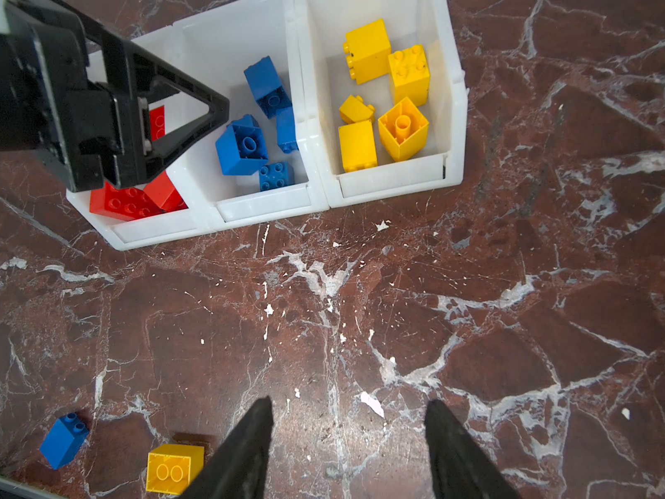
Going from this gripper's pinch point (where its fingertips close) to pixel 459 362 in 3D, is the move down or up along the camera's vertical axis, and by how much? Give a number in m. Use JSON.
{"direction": "down", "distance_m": 0.044}

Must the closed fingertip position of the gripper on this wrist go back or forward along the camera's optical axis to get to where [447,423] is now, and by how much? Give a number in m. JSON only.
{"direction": "back", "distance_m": 0.017}

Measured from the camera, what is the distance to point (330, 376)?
273 millimetres

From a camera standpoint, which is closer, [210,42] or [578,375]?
[578,375]

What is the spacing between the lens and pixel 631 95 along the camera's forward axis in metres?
0.242

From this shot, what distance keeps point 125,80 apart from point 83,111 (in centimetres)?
2.3

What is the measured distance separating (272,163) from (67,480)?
405 millimetres

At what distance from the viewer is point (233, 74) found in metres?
0.328

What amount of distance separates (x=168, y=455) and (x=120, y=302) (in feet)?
0.563

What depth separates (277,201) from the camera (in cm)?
26.8

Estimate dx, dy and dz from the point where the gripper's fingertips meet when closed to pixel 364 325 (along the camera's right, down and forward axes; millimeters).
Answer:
(28, 18, 178)

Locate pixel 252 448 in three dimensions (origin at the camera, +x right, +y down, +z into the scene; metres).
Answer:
(-0.021, 0.050, 0.077)

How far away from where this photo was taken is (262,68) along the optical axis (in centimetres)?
29.8

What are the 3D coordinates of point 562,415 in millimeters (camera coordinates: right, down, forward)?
(190, 128, 223)

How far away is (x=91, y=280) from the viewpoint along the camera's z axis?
36.0 centimetres

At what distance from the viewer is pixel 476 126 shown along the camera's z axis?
271 millimetres

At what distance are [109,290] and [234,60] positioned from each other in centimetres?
29.0

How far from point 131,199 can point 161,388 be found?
19.2 cm

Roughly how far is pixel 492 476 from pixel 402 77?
27.1 centimetres

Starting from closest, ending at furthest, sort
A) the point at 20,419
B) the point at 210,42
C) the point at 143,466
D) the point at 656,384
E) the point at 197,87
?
1. the point at 197,87
2. the point at 656,384
3. the point at 210,42
4. the point at 143,466
5. the point at 20,419

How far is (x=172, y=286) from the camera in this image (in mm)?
330

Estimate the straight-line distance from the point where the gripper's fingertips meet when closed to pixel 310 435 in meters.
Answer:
0.212

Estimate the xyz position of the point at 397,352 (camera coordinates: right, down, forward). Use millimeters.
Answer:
(62, 91, 261)

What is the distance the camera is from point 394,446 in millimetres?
251

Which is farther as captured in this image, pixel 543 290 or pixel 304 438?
pixel 304 438

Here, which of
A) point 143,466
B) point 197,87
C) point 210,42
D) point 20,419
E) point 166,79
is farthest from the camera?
point 20,419

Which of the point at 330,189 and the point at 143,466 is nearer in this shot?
the point at 330,189
